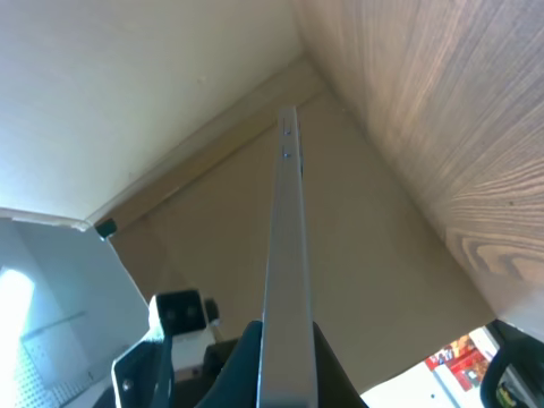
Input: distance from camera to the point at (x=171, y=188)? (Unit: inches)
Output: Approximately 38.3 in
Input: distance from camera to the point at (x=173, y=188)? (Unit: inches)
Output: Approximately 38.3 in
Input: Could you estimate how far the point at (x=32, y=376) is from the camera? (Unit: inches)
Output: Approximately 93.7 in
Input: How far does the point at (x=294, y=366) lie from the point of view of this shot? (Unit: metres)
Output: Approximately 0.062 m
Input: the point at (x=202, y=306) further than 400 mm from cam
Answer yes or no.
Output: No
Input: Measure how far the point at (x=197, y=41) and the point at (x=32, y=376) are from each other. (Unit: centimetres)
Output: Approximately 259.4 cm
